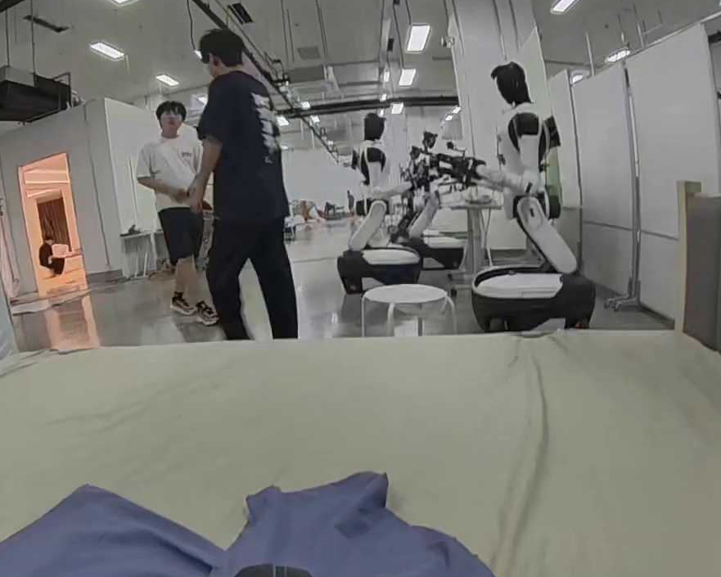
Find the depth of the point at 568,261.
257.6cm
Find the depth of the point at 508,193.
260.9cm
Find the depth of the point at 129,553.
35.6cm
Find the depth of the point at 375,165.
391.3cm
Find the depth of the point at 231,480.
51.1cm
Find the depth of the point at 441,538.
38.8cm
